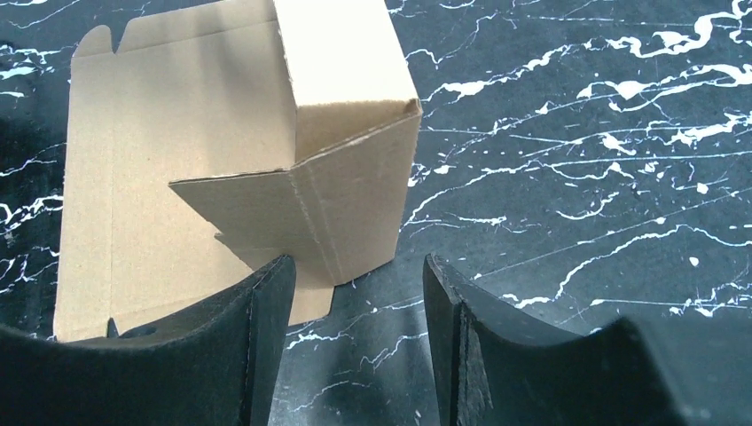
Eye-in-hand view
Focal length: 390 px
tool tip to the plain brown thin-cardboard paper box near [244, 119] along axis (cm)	13.9
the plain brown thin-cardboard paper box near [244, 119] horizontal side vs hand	left
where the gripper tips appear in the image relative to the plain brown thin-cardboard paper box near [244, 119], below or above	below
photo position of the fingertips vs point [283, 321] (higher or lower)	higher
